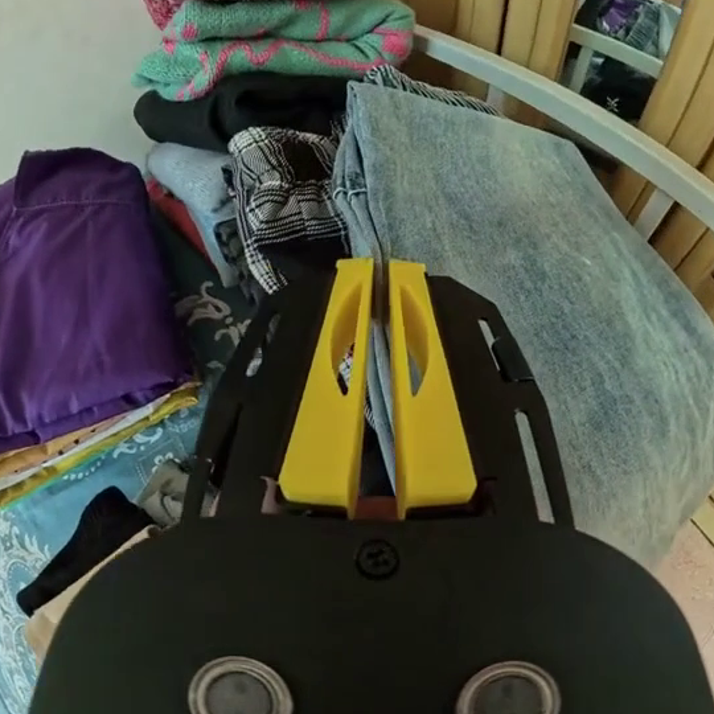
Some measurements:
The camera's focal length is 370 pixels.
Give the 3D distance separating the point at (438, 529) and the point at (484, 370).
1.6 in.
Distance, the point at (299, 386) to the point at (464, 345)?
1.6 in.
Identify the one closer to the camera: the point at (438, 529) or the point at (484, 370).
The point at (438, 529).
